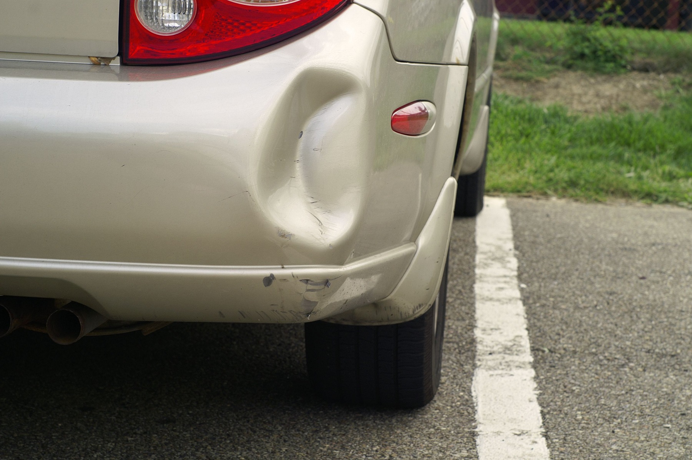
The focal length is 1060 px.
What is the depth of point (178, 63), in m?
1.318
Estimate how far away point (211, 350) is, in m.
1.937
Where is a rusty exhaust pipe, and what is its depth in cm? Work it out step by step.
Location: (72, 323)
Edge pixels: (48, 331), (102, 314)
Apparent size = sqrt((102 - 48)**2 + (331 - 314)**2) = 57 px
True size ~ 7.7 cm
Distance from the camera = focal length * true size / apparent size = 1060 * 7.7 / 57 = 143.2 cm
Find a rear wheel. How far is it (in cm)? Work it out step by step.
Location: (378, 358)
Edge pixels: (308, 372), (441, 347)
Apparent size = sqrt((441 - 308)**2 + (372 - 347)**2) = 135 px
True size ~ 21.5 cm
Distance from the camera = focal length * true size / apparent size = 1060 * 21.5 / 135 = 168.8 cm
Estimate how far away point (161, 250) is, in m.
1.302
